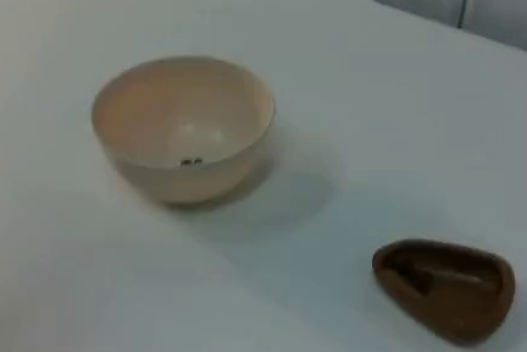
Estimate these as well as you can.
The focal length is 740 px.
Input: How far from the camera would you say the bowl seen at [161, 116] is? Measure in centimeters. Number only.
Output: 64.5
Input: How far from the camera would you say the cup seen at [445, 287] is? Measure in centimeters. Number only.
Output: 52.1
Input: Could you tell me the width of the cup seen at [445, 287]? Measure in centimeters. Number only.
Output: 9.0
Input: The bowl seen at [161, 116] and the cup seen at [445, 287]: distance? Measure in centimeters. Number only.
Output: 27.9
